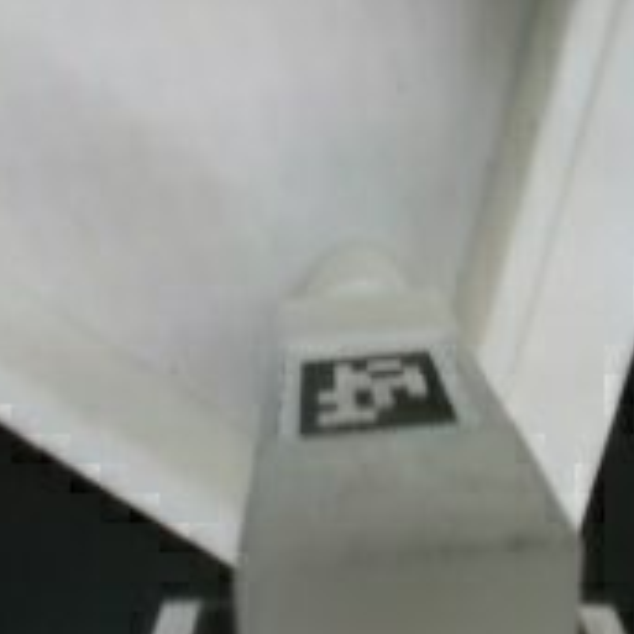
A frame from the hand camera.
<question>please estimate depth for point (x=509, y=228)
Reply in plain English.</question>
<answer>Along the camera's viewing axis, point (x=509, y=228) is 11.0 centimetres out.</answer>
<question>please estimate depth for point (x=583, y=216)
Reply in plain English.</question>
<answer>Along the camera's viewing axis, point (x=583, y=216) is 10.7 centimetres out.</answer>
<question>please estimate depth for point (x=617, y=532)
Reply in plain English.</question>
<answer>Along the camera's viewing axis, point (x=617, y=532) is 14.4 centimetres out.</answer>
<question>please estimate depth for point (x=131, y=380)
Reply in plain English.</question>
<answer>Along the camera's viewing axis, point (x=131, y=380) is 13.5 centimetres out.</answer>
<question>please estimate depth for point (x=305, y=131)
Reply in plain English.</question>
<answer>Along the camera's viewing axis, point (x=305, y=131) is 13.3 centimetres out.</answer>
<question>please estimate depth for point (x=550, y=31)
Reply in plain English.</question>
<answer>Along the camera's viewing axis, point (x=550, y=31) is 11.3 centimetres out.</answer>
